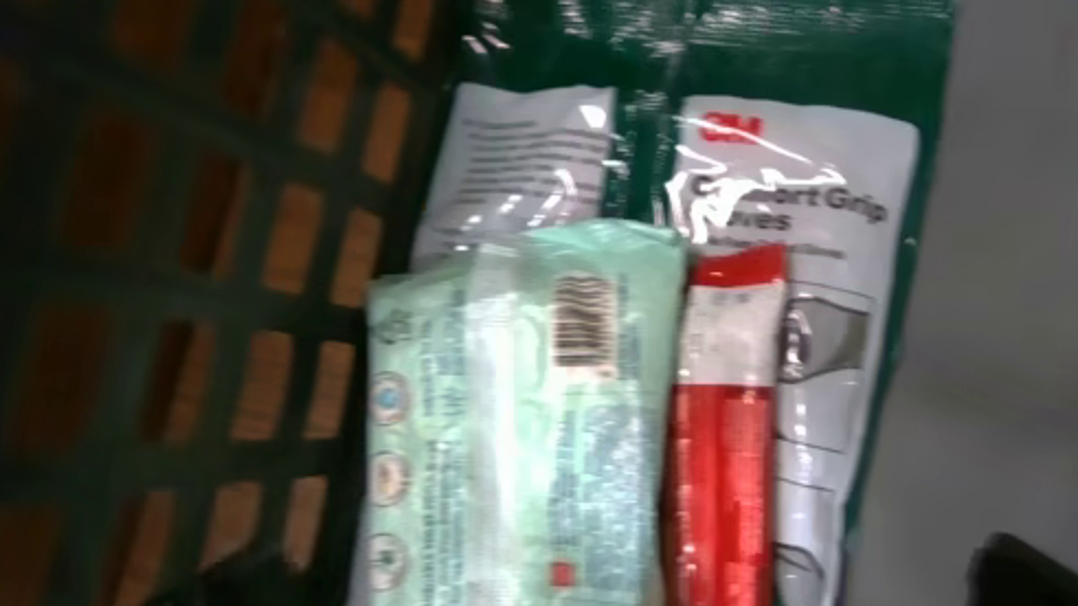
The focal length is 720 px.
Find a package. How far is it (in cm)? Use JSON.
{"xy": [716, 521], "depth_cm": 16.2}
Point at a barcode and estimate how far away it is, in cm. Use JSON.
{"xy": [585, 293], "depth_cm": 16.7}
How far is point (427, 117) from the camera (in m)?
0.205
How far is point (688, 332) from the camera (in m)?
0.168
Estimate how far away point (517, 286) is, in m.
0.170
